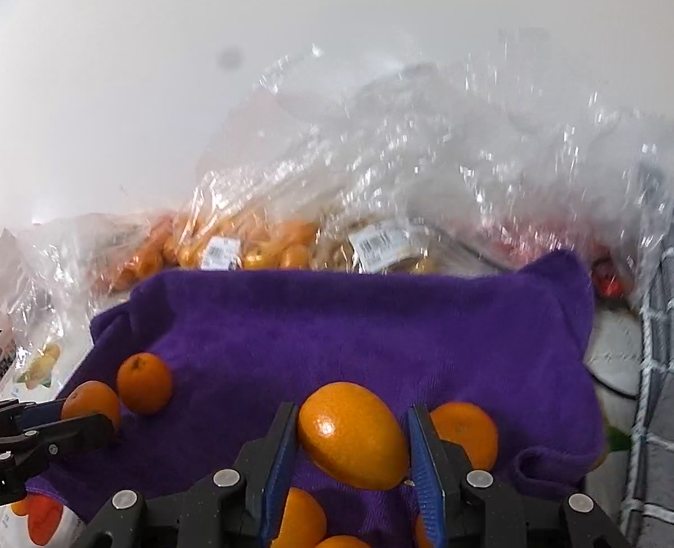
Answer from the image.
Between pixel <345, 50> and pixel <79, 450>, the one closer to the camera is pixel <79, 450>.
